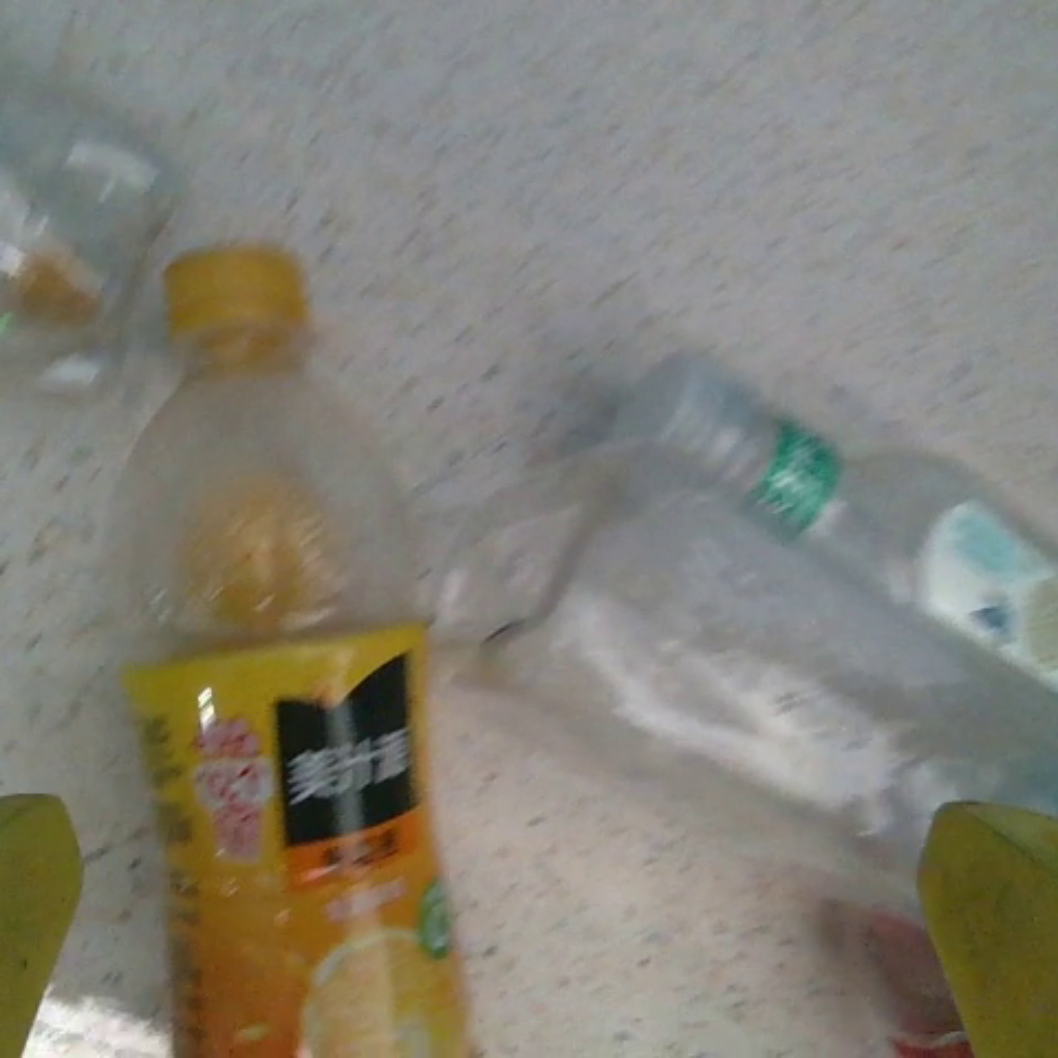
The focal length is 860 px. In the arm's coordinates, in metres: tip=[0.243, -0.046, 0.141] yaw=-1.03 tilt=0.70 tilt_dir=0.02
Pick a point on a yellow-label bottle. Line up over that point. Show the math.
Yellow-label bottle: pixel (276, 728)
Going straight down, the gripper lands at: (353, 755)
Error right in the image ≈ -0.014 m
Error up in the image ≈ 0.005 m
Image right, in the arm's axes = (cos(yaw), sin(yaw)) = (cos(-1.03), sin(-1.03)) = (0.515, -0.857)
Image up, in the arm's axes = (-sin(yaw), cos(yaw)) = (0.857, 0.515)
Move = error right × image right + error up × image up = -0.014 × (0.515, -0.857) + 0.005 × (0.857, 0.515) = (-0.003, 0.015) m
New position = tip + move = (0.243, -0.046) + (-0.003, 0.015) = (0.240, -0.031) m
Length of the move = √((-0.003)² + 0.015²) = 0.015 m
Lined up before moving (within 0.02 m)? 0.015 < 0.02, so yes
